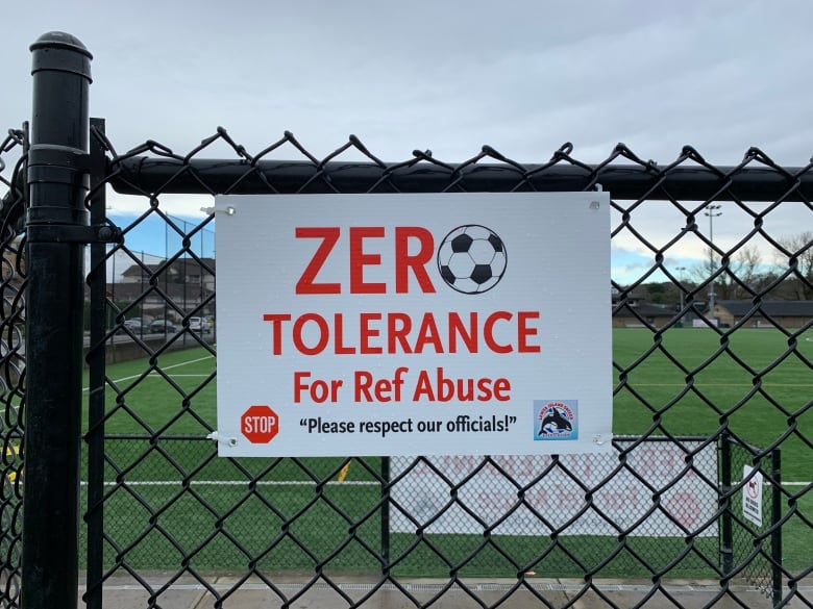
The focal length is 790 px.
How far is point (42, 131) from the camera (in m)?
0.889
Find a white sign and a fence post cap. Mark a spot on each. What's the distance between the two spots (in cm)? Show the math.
White sign: at (413, 324), depth ≈ 93.6 cm
Fence post cap: at (60, 43), depth ≈ 89.2 cm
Offset across the image ≈ 51.0 cm
Depth offset = 93.6 − 89.2 = 4.4 cm
Distance = √(offset across the image² + depth offset²) = √(51.0² + 4.4²) = 51.2 cm
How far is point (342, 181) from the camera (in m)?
0.937
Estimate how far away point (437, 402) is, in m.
0.939
